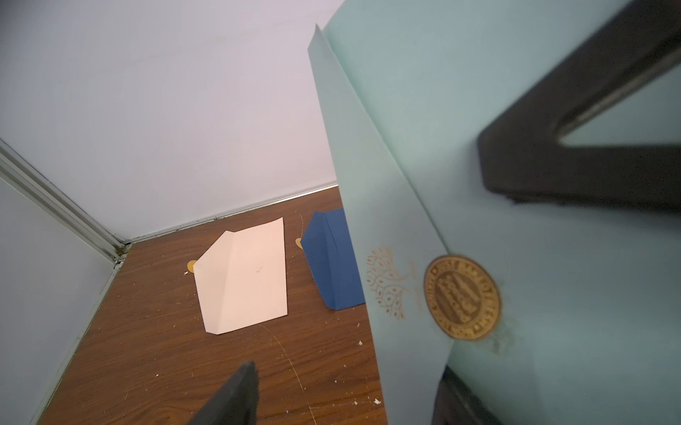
Seen from the camera, the cream envelope at (239,270) lies at a depth of 438 mm.
The straight-line distance between the gripper tips and the navy envelope at (327,245) is 336 mm.
Seen from the wrist camera, the cream envelope at (239,270) is offset from the fingertips by 185 mm to the left.
